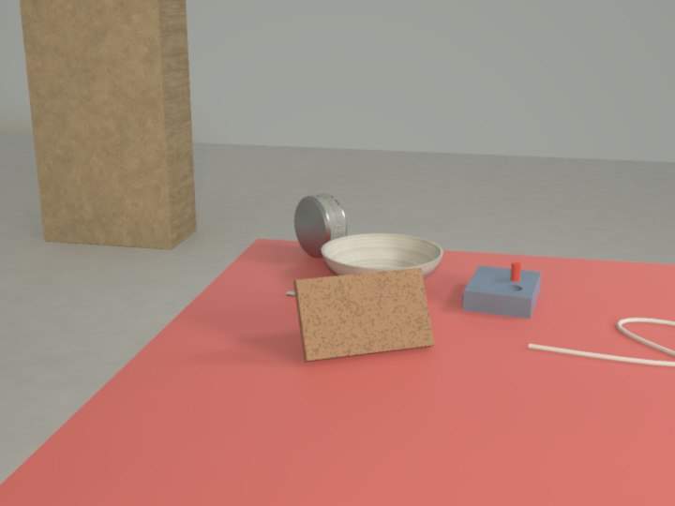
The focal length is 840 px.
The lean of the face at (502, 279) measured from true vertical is 90 deg.
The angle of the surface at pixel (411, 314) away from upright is 31 deg.
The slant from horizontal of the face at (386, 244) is 58 deg.
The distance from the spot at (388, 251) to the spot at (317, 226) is 101 mm.
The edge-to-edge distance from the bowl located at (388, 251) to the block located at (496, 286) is 45 mm.
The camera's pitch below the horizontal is 17 deg.
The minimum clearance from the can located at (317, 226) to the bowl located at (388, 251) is 7 mm.
